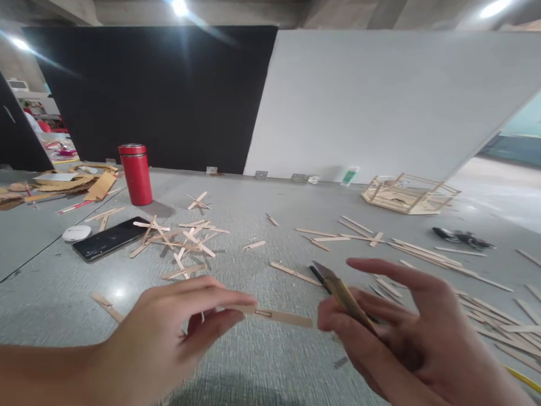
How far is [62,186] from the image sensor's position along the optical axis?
0.460 metres

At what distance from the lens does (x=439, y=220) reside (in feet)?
2.593

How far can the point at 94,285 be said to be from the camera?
0.817 ft

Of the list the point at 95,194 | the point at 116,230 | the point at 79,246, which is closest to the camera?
the point at 79,246

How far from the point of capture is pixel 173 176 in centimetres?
72.8

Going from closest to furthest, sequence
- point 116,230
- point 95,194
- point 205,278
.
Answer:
point 205,278 < point 116,230 < point 95,194

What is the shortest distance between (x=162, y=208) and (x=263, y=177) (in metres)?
0.505

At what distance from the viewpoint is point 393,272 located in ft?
0.566

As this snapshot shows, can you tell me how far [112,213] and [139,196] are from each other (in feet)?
0.307

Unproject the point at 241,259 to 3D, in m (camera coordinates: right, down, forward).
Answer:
(-0.058, 0.151, 0.405)

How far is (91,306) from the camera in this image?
223 millimetres

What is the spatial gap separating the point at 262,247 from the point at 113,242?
325mm

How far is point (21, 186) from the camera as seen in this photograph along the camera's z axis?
1.285 feet

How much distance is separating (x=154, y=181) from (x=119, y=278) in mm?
503

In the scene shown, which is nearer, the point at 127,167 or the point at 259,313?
the point at 259,313

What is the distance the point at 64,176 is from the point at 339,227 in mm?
924

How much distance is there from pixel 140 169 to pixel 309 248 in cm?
47.9

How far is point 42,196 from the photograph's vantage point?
390 millimetres

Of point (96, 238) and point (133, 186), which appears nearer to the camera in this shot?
point (96, 238)

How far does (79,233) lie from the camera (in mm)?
313

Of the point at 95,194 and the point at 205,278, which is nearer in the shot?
the point at 205,278

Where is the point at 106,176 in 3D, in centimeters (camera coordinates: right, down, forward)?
(-55.9, -12.5, 53.5)

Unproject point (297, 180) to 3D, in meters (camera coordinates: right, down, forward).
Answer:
(0.105, -0.132, 0.922)
